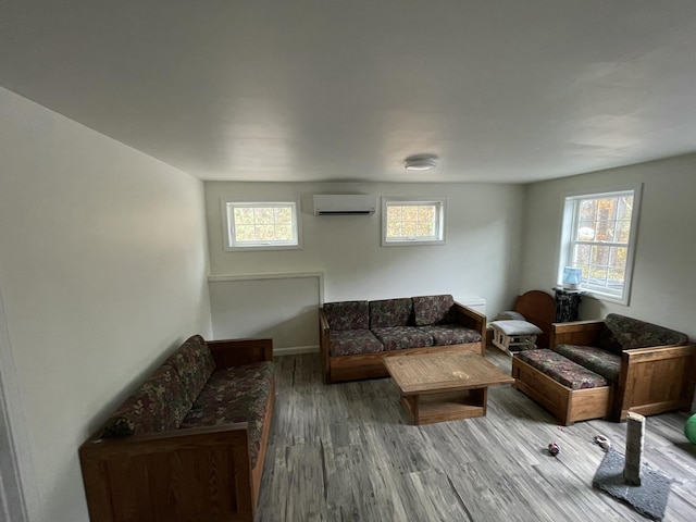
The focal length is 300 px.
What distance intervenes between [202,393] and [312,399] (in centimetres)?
107

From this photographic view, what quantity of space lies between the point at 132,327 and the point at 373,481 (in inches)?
75.1

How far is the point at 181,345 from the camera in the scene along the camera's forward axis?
8.90 ft

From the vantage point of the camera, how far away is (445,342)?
3506 mm

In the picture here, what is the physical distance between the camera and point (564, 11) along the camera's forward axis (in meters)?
0.78

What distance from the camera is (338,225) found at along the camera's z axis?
407 cm

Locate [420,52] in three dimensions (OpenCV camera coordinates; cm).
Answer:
(23, -67, 97)

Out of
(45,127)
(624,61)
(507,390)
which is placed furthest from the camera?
(507,390)

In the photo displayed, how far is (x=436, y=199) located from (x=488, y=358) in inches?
87.9

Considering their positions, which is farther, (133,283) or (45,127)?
(133,283)

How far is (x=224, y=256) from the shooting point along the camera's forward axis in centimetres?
390

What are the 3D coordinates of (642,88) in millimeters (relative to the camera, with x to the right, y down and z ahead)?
(1239, -726, 1258)

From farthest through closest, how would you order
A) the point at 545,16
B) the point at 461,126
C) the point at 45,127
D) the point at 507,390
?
the point at 507,390 > the point at 461,126 > the point at 45,127 > the point at 545,16

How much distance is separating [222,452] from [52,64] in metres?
1.77

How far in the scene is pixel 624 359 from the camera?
8.05ft

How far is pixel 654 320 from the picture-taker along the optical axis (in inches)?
113

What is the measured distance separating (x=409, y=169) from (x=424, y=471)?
2472 mm

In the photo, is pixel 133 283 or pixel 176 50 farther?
pixel 133 283

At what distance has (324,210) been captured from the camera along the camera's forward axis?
3.86m

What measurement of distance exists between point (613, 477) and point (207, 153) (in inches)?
144

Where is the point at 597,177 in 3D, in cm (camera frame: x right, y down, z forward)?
(283, -94, 338)

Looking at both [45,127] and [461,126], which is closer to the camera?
[45,127]

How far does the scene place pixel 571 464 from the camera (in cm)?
212
